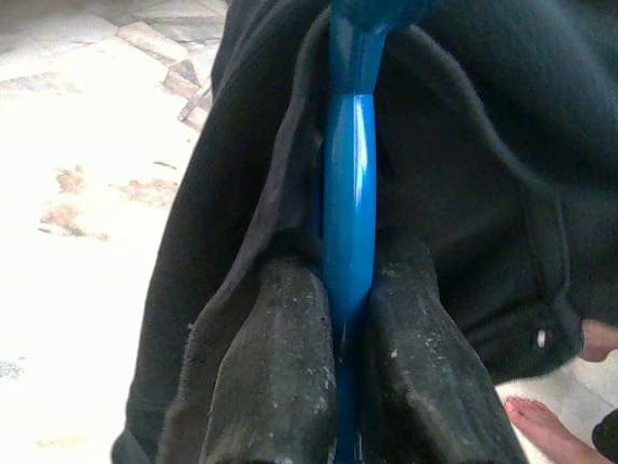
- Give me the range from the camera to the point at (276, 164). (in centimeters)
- 9.2 centimeters
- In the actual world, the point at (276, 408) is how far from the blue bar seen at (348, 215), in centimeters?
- 3.6 centimeters
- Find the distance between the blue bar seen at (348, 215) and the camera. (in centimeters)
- 7.6 centimeters
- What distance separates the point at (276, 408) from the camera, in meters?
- 0.052 meters
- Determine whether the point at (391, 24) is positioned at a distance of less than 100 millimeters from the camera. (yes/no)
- yes
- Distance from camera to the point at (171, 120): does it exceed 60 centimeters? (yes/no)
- yes
